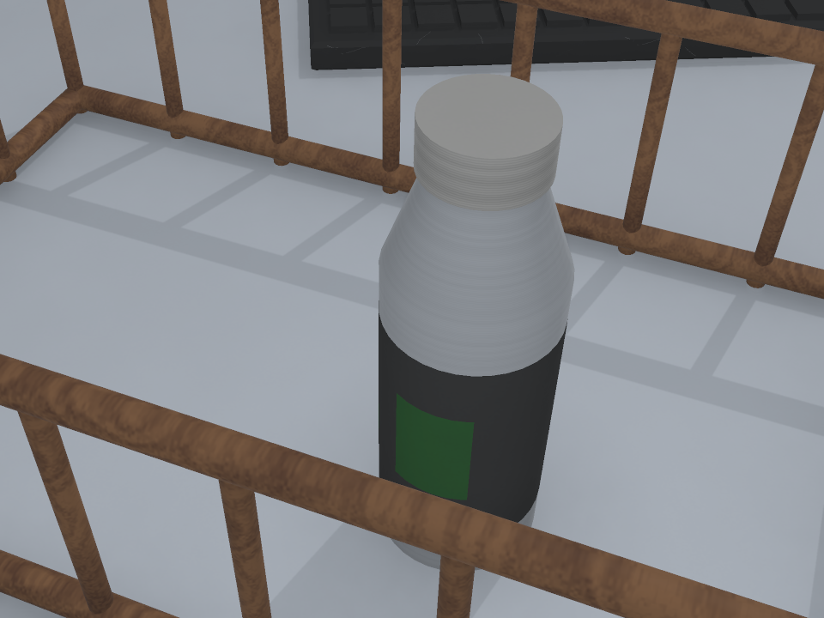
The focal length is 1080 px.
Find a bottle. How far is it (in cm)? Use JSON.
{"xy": [475, 300], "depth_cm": 22.8}
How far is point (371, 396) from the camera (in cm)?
34.2
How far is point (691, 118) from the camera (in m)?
0.455
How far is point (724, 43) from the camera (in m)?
0.324
